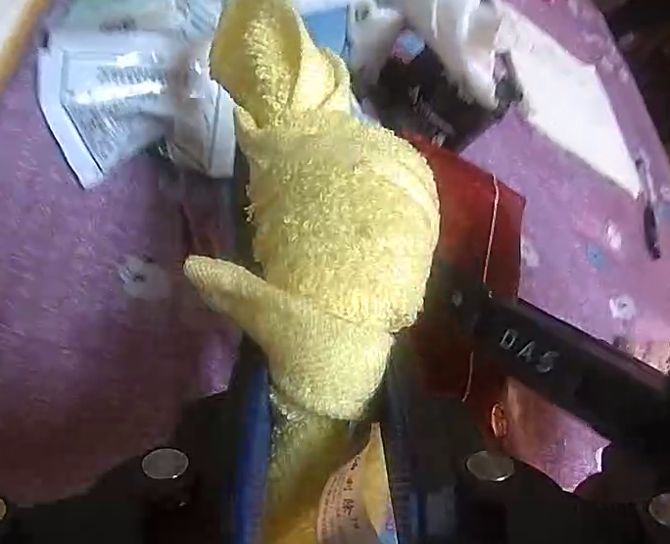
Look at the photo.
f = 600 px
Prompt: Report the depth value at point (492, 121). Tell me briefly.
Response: 309 mm from the camera.

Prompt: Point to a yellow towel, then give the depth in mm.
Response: (332, 240), 123 mm

